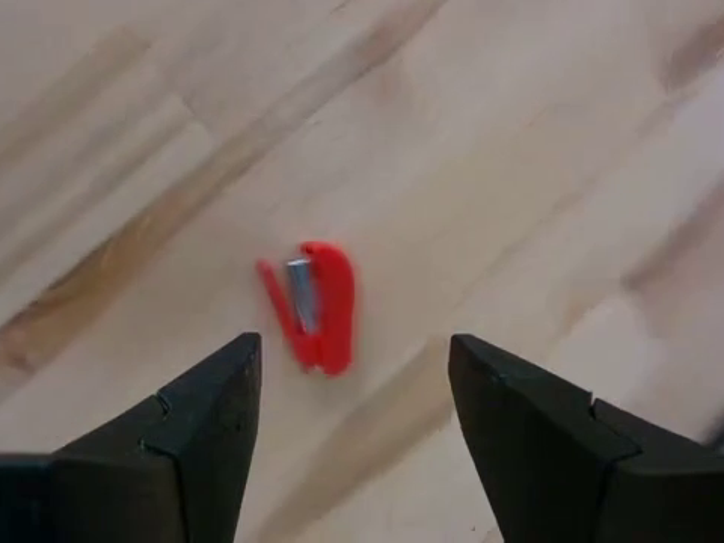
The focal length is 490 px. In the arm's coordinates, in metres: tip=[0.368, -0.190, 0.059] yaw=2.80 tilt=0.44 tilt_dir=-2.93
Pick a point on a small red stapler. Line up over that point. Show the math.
Small red stapler: at (314, 309)
Where the gripper would land: (303, 330)
Offset right in the image ~ 0.004 m
Offset up in the image ~ 0.006 m
Image right, in the arm's axes = (cos(yaw), sin(yaw)) = (cos(2.80), sin(2.80)) = (-0.942, 0.335)
Image up, in the arm's axes = (-sin(yaw), cos(yaw)) = (-0.335, -0.942)
Move = offset right * image right + offset up * image up = 0.004 * (-0.942, 0.335) + 0.006 * (-0.335, -0.942) = (-0.006, -0.004) m
Target = tip + move = (0.368, -0.190) + (-0.006, -0.004) = (0.362, -0.194) m
Length of the move = sqrt((-0.006)**2 + (-0.004)**2) = 0.007 m
Lined up to begin with (within 0.02 m)? 0.007 < 0.02, so yes
